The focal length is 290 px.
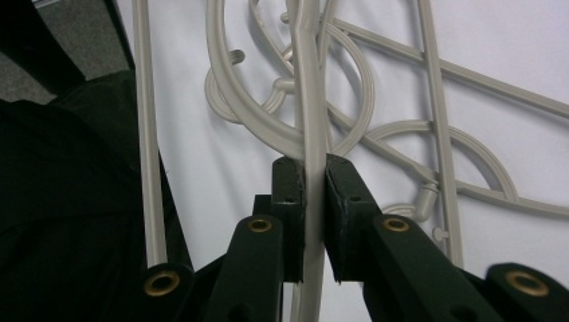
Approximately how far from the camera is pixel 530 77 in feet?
0.819

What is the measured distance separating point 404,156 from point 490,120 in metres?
0.083

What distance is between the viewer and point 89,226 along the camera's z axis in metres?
0.268

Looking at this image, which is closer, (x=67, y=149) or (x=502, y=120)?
(x=502, y=120)

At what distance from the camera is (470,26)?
265 millimetres

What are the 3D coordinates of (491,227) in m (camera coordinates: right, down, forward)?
(0.158, 0.051, 0.219)

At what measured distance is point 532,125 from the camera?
0.782 feet

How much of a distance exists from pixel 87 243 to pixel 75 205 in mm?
36

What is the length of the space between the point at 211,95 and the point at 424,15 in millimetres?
209

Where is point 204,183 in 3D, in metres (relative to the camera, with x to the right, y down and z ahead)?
(-0.064, 0.018, 0.237)

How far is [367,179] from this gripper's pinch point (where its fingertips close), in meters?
0.134

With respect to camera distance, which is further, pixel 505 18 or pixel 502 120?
pixel 505 18

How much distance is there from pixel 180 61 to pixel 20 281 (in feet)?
0.719

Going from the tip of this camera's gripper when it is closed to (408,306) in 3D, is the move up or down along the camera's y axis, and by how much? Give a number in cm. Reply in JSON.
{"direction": "down", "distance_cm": 2.0}

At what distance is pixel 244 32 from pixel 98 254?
0.813 ft

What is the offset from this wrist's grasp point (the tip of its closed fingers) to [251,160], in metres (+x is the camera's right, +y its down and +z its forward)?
(-0.035, -0.007, 0.128)

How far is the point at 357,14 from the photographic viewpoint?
0.274 meters

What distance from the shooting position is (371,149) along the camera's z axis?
0.239 m

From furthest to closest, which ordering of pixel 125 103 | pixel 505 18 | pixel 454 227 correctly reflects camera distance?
pixel 125 103, pixel 505 18, pixel 454 227

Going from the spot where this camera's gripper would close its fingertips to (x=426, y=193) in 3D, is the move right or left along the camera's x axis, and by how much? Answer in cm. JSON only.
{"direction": "right", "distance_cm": 9.9}

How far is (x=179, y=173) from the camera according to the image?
0.786ft

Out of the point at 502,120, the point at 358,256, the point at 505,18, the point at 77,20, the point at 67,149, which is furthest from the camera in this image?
the point at 77,20

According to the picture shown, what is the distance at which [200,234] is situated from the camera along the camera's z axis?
22.6 centimetres

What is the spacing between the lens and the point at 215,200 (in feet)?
0.764

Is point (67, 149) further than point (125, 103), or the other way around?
point (125, 103)

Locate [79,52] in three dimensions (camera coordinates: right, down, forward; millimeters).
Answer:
(-744, -393, 1054)

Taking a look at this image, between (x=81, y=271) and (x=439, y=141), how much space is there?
324mm
